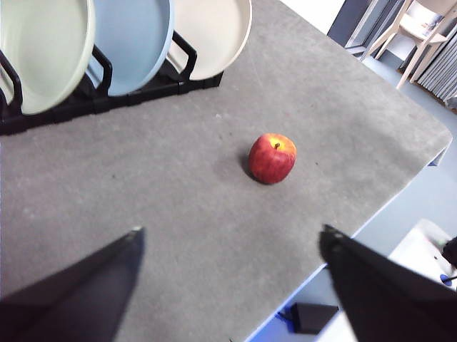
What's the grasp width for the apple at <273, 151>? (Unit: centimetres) 6.7 cm
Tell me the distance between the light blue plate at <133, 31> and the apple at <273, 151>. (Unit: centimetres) 27.9 cm
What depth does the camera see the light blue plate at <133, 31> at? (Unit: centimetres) 49.4 cm
